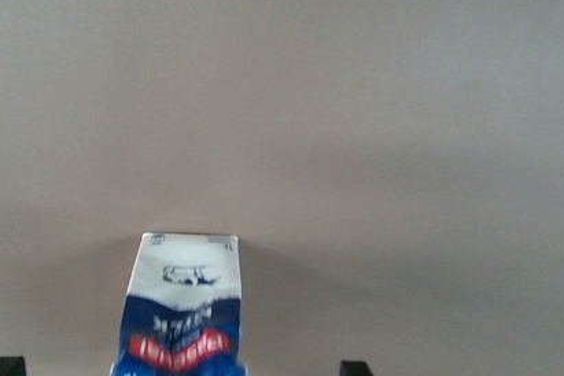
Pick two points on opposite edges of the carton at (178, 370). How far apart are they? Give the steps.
Real span ≈ 6.1 cm
Edges: (111, 370), (244, 371)
Span in pixels = √((244 - 111)² + (371 - 370)²) = 133 px
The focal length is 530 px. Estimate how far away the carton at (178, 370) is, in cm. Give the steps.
Distance from the camera = focal length × real span / span in pixels = 530 × 6.1 / 133 = 24.3 cm
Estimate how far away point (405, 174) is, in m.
0.411
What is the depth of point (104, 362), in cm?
44.3
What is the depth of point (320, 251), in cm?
42.4
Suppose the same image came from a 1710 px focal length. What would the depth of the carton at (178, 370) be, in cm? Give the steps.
Distance from the camera = focal length × real span / span in pixels = 1710 × 6.1 / 133 = 78.4 cm
